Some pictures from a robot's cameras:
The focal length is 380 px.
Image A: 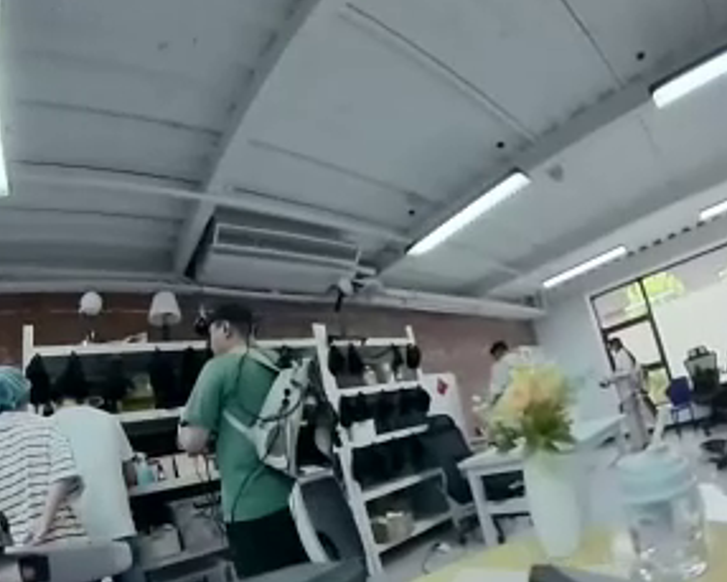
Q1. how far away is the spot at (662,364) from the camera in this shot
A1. 3.97 metres

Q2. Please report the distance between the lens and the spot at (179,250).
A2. 3.18 metres

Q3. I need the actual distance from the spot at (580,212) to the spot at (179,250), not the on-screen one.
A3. 4.00 metres

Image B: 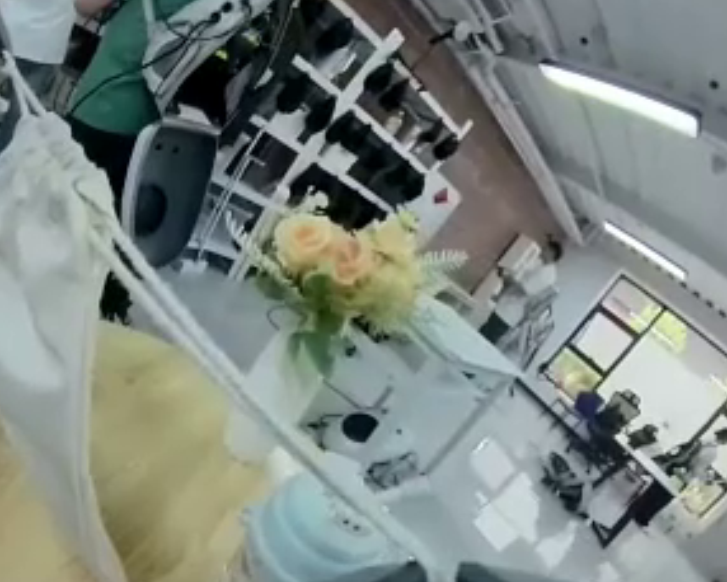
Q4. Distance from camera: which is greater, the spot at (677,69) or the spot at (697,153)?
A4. the spot at (697,153)

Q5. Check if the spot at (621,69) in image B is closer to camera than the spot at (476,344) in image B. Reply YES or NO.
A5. NO

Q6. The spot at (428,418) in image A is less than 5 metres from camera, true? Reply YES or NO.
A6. YES

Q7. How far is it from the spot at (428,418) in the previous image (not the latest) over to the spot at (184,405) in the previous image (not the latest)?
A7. 2.07 metres

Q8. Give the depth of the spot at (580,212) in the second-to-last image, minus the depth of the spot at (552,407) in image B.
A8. -0.65 metres

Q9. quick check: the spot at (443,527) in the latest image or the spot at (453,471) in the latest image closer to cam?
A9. the spot at (443,527) in the latest image

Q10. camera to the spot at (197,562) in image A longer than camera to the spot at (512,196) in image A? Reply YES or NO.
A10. NO

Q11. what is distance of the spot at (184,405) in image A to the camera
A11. 2.39 metres

